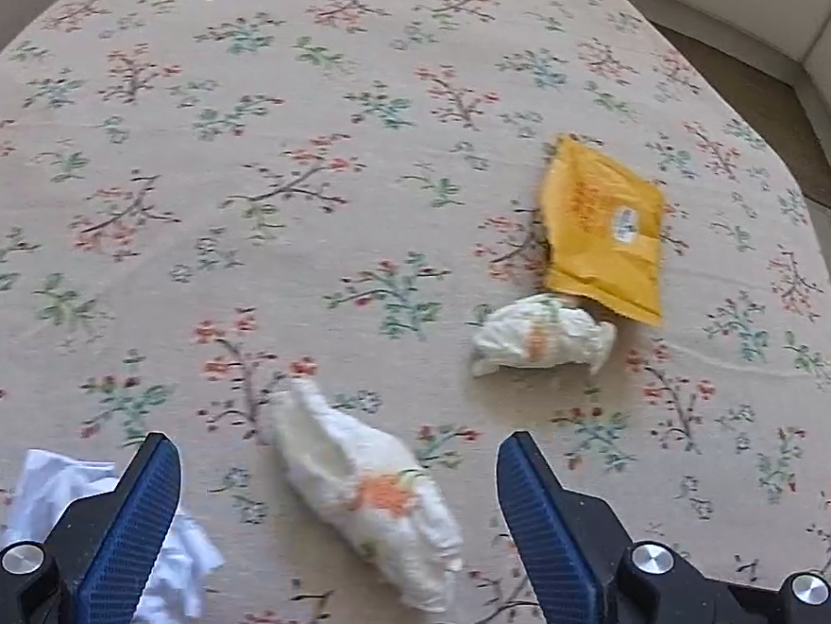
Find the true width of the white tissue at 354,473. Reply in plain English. About 0.037 meters across.
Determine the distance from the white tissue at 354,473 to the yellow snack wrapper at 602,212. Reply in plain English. Around 0.191 meters.
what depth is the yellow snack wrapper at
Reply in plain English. Its depth is about 0.282 meters.
